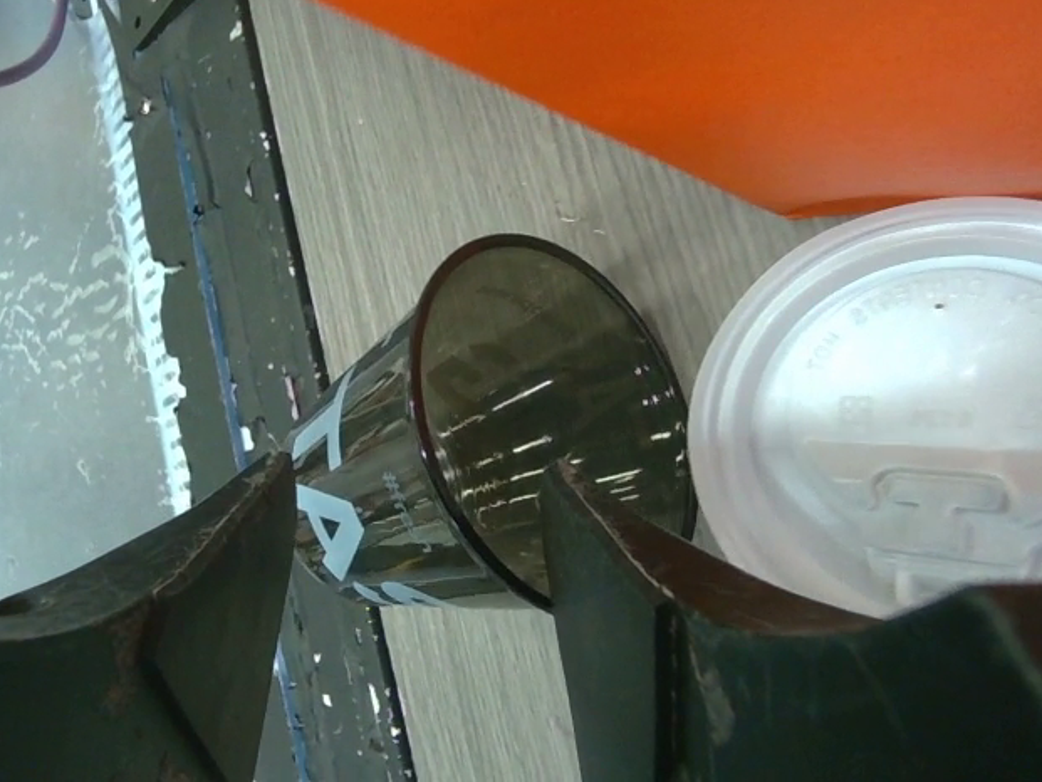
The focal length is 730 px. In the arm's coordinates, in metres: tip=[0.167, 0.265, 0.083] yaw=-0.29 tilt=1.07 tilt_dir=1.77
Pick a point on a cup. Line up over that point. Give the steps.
Cup: pixel (515, 380)
Going straight down, the gripper lands at: (416, 476)
Offset right in the image ≈ 0.003 m
Offset up in the image ≈ 0.020 m
Image right, in the arm's axes = (cos(yaw), sin(yaw)) = (cos(-0.29), sin(-0.29)) = (0.958, -0.286)
Image up, in the arm's axes = (-sin(yaw), cos(yaw)) = (0.286, 0.958)
Move = offset right × image right + offset up × image up = 0.003 × (0.958, -0.286) + 0.020 × (0.286, 0.958) = (0.009, 0.018) m
New position = tip + move = (0.167, 0.265) + (0.009, 0.018) = (0.176, 0.283) m
Distance to move = √(0.009² + 0.018²) = 0.02012 m
Already lined up (within 0.02 m)? 0.02012 ≥ 0.02, so no
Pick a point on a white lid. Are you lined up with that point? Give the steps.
White lid: pixel (922, 453)
Going straight down, the gripper lands at: (416, 476)
Offset right in the image ≈ 0.080 m
Offset up in the image ≈ 0.004 m
Image right, in the arm's axes = (cos(yaw), sin(yaw)) = (cos(-0.29), sin(-0.29)) = (0.958, -0.286)
Image up, in the arm's axes = (-sin(yaw), cos(yaw)) = (0.286, 0.958)
Move = offset right × image right + offset up × image up = 0.080 × (0.958, -0.286) + 0.004 × (0.286, 0.958) = (0.078, -0.019) m
New position = tip + move = (0.167, 0.265) + (0.078, -0.019) = (0.245, 0.246) m
Distance to move = √(0.078² + (-0.019)²) = 0.080 m
Lined up (within 0.02 m)? 0.080 ≥ 0.02, so no
